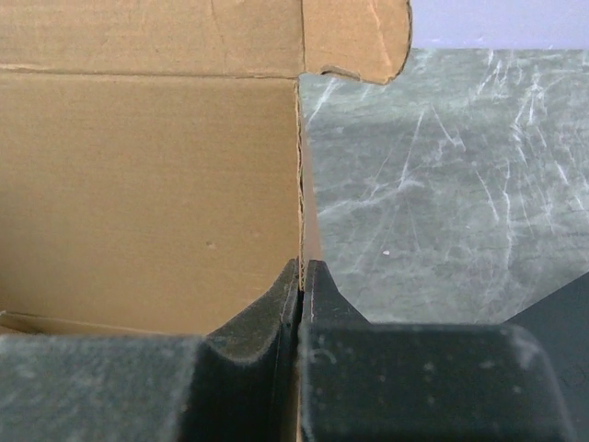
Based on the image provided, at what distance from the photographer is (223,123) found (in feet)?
0.496

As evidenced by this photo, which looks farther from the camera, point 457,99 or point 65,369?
point 457,99

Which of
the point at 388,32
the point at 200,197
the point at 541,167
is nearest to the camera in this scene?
the point at 388,32

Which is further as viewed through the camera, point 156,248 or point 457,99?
point 457,99

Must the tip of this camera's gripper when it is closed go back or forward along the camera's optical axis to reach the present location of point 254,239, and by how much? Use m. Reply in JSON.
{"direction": "forward", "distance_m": 0.041}

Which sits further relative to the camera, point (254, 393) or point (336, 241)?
point (336, 241)

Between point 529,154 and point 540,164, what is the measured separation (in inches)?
0.57

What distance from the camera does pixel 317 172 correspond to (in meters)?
0.399

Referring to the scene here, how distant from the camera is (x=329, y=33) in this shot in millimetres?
111

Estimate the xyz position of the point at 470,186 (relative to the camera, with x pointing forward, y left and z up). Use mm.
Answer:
(359, -164, 32)

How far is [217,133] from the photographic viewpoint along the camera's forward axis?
0.155m

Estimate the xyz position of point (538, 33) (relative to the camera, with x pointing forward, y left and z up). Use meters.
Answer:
(0.418, -0.270, 0.207)

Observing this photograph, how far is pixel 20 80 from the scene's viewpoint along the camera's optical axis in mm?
162

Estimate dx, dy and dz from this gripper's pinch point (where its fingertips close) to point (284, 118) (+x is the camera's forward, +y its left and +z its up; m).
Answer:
(-0.006, 0.009, 0.055)

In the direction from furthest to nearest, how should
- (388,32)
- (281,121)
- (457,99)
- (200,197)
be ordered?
1. (457,99)
2. (200,197)
3. (281,121)
4. (388,32)

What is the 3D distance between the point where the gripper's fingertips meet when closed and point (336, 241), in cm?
21.0

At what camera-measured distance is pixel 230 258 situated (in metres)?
0.203

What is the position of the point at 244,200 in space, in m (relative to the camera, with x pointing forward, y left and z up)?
(0.175, 0.021, 0.009)

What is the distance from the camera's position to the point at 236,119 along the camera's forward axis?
14.8 cm

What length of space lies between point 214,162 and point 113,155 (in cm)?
4.6

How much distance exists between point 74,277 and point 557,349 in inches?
12.44

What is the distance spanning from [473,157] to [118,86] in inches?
12.84

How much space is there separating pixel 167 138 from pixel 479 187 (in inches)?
11.62

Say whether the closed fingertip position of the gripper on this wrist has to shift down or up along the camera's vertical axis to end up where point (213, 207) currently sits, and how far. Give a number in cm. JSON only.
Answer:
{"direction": "up", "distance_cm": 2.4}

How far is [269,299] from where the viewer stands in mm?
101

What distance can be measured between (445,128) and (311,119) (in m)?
0.142

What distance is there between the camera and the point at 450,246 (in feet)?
1.099
